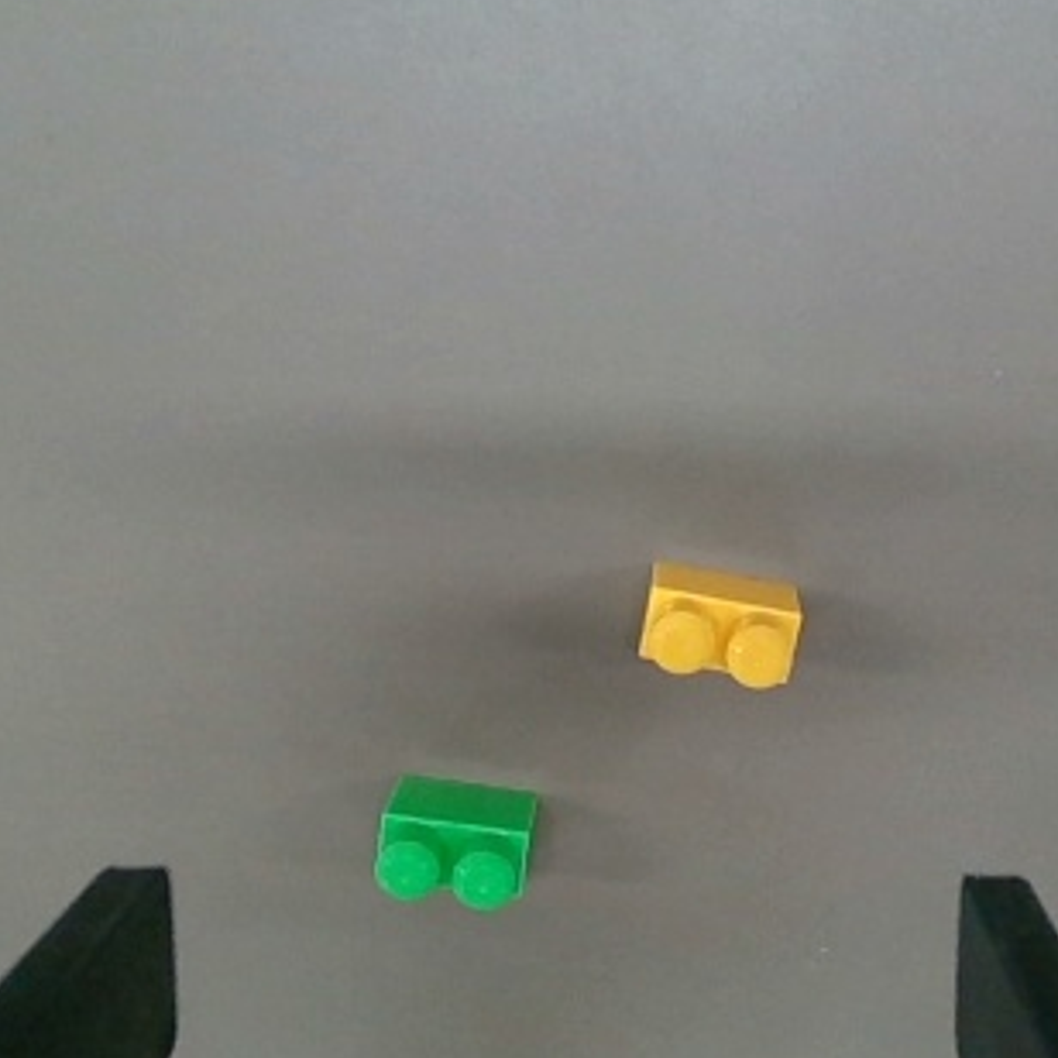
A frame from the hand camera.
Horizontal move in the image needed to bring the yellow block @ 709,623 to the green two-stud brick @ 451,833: left.
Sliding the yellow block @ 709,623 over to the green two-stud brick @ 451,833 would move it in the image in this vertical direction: down.
